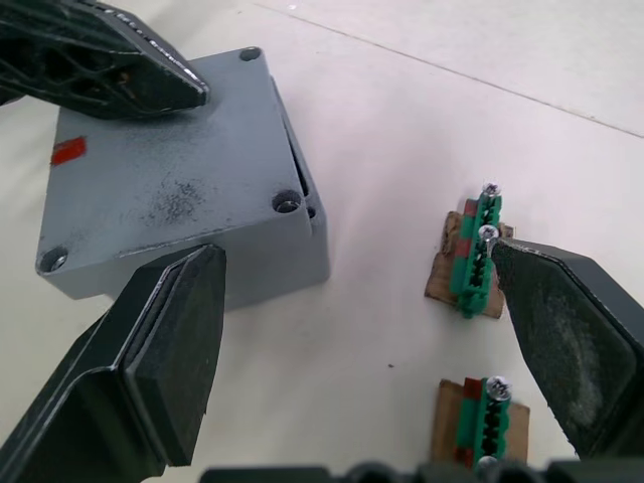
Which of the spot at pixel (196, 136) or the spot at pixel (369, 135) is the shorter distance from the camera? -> spot at pixel (196, 136)
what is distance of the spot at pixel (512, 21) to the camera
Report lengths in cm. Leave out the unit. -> 23.8
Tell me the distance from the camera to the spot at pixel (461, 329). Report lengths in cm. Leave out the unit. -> 14.2
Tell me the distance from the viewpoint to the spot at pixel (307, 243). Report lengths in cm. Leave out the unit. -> 11.8
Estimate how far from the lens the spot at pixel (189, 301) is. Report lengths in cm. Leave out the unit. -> 7.2
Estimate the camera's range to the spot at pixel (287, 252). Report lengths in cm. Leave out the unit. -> 11.9
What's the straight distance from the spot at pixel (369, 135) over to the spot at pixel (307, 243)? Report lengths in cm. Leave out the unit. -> 9.8
